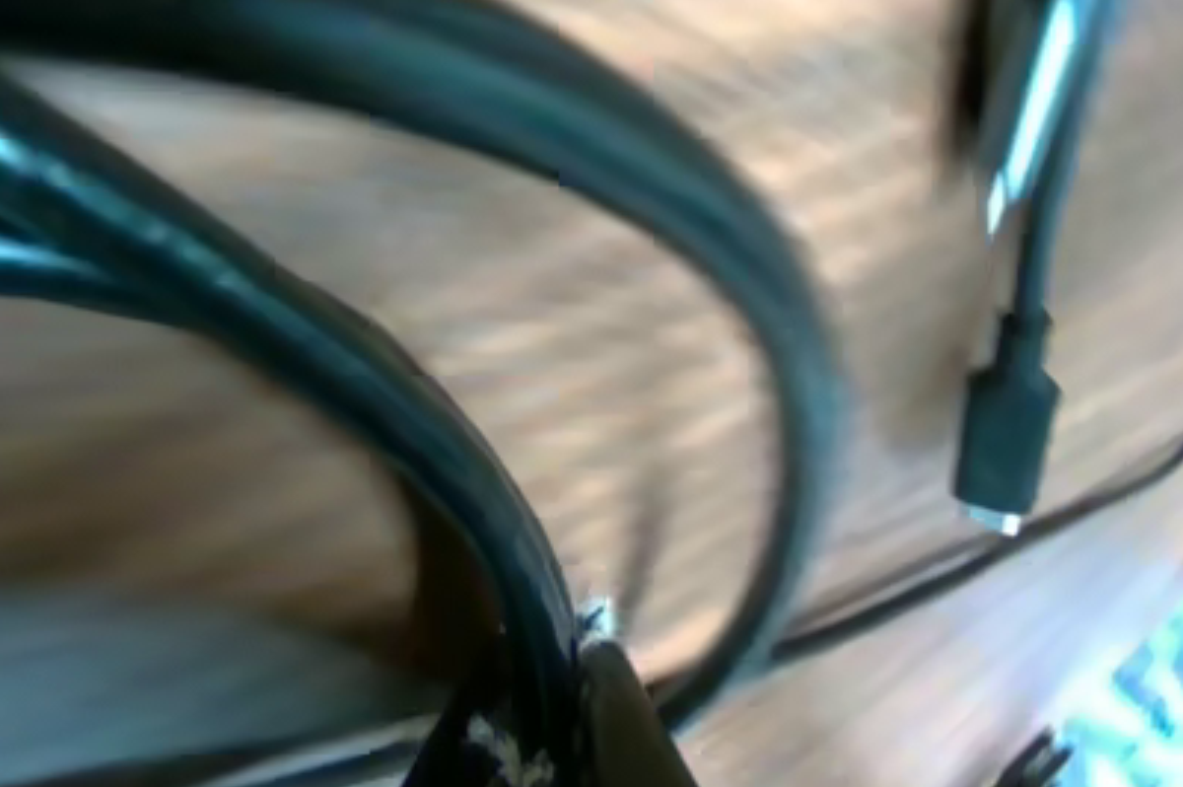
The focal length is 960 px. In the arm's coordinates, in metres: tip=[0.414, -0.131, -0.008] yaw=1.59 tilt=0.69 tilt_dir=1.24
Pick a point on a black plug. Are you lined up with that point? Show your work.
Black plug: pixel (1009, 389)
Where the gripper would land if lowered vertically: (521, 643)
Error right in the image ~ 0.081 m
Error up in the image ~ -0.005 m, ignoring height (the point only appears above the landing spot because of the viewpoint)
Image right, in the arm's axes = (cos(yaw), sin(yaw)) = (cos(1.59), sin(1.59)) = (-0.019, 1.000)
Image up, in the arm's axes = (-sin(yaw), cos(yaw)) = (-1.000, -0.019)
Move = error right * image right + error up * image up = 0.081 * (-0.019, 1.000) + (-0.005) * (-1.000, -0.019) = (0.003, 0.081) m
Goal = tip + move = (0.414, -0.131) + (0.003, 0.081) = (0.417, -0.050) m
Distance to move = sqrt(0.003**2 + 0.081**2) = 0.081 m
Lined up (within 0.02 m)? 0.081 >= 0.02, so no
